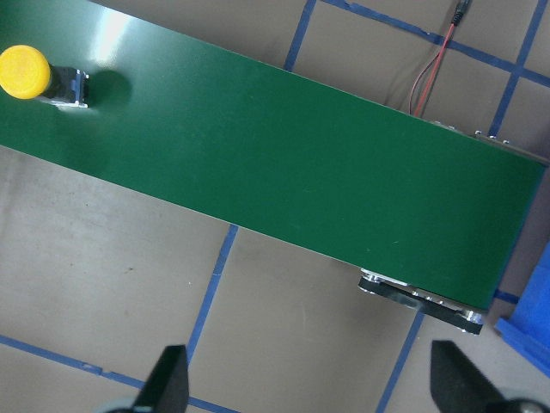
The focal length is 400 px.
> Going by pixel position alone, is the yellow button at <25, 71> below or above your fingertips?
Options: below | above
above
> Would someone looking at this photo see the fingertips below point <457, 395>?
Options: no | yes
no
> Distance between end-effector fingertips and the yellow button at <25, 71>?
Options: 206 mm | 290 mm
290 mm
